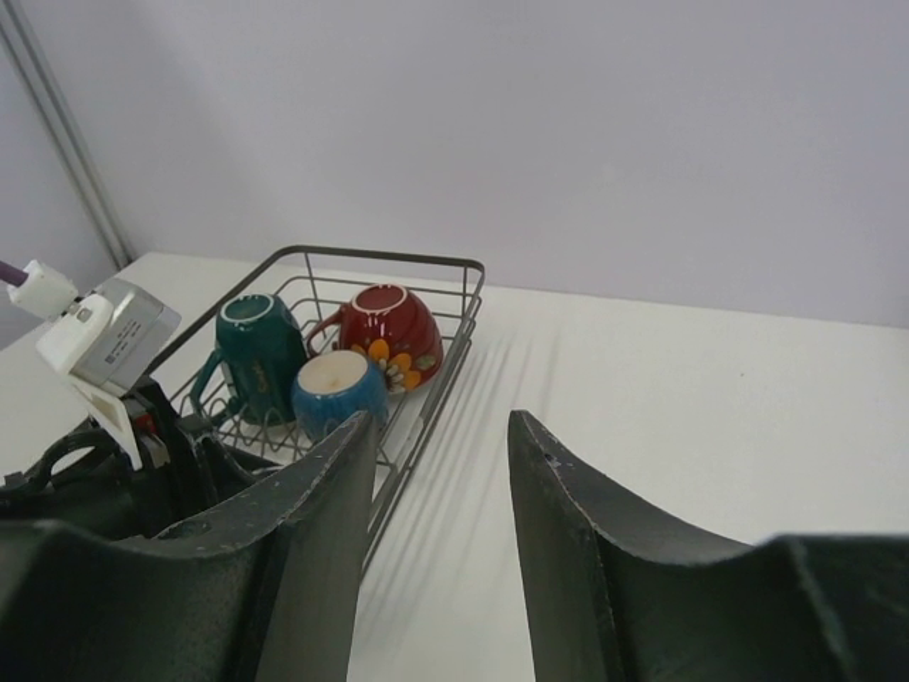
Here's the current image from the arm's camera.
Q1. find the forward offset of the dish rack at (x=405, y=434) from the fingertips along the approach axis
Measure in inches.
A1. 8.0 in.

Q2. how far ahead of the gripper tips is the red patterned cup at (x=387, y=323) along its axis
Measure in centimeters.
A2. 27.8 cm.

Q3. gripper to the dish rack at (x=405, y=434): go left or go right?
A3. Left.

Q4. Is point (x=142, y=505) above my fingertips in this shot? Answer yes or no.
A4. No.

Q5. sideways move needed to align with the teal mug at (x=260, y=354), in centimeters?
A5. Left 16.6 cm.

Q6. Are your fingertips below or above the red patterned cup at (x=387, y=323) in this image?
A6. Below.

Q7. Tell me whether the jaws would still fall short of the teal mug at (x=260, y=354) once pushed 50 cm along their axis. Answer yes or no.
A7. No.

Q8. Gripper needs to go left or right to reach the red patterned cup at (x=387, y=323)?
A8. Left.

